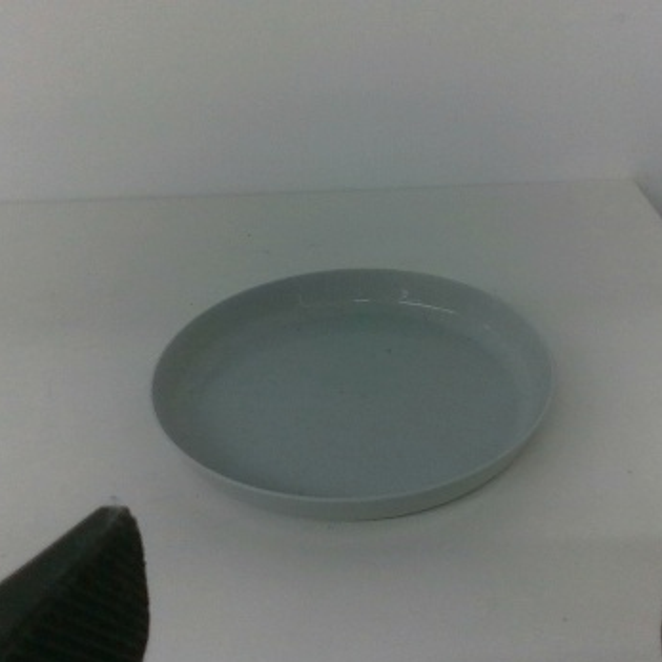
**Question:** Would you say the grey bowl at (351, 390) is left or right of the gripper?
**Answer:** Left

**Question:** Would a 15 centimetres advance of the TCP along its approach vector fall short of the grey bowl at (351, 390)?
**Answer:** Yep

